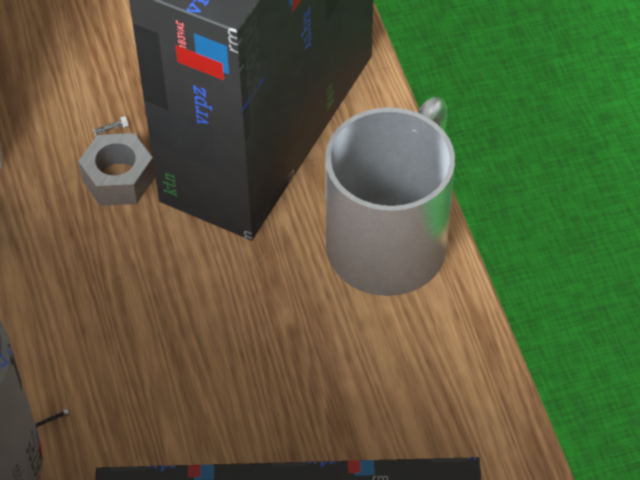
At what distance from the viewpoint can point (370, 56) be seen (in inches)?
42.46

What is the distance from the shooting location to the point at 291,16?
2.998ft

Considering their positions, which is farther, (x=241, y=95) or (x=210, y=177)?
(x=210, y=177)

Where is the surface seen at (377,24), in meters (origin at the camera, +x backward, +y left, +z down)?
(-1.098, -0.037, -0.140)

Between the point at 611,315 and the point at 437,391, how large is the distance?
1053 millimetres

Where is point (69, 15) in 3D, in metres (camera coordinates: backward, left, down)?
(-1.105, 0.164, -0.147)

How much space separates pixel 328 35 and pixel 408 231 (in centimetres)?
13.5

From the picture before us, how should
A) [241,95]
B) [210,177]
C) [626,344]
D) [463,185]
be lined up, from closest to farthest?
[241,95]
[210,177]
[626,344]
[463,185]

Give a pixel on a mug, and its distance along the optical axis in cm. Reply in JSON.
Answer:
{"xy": [389, 176], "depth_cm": 99.7}

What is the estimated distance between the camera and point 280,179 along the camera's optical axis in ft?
3.298

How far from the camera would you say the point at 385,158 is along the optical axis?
3.225ft

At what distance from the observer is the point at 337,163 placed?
3.144 feet

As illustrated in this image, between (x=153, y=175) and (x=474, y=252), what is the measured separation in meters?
0.200

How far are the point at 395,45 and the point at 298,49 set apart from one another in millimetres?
1266

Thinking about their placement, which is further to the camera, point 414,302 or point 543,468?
point 414,302

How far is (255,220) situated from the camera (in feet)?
3.253

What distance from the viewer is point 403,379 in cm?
94.7

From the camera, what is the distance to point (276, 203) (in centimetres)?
101.6
